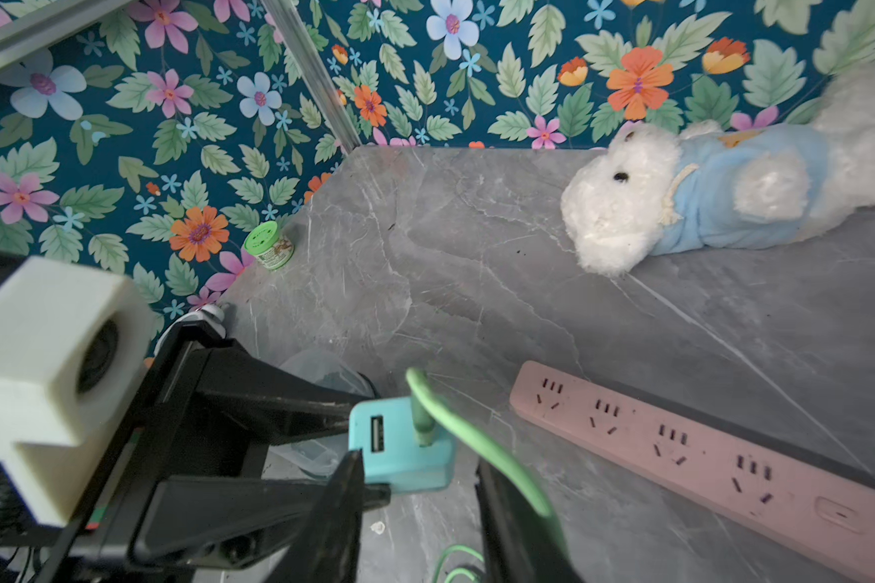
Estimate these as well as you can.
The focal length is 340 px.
<question>Advance the TCP 2.6 centimetres along its approach direction: would it remain short of the teal charger block?</question>
<answer>No</answer>
<question>Advance the TCP 3.5 centimetres along its approach direction: would it remain short of the pink power strip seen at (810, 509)?</question>
<answer>Yes</answer>
<question>From the end effector's own viewpoint, up or down to point at the pink power strip?</question>
<answer>Down</answer>
<question>Left or right: which way must the jaws travel to line up with the pink power strip?</question>
<answer>Right</answer>
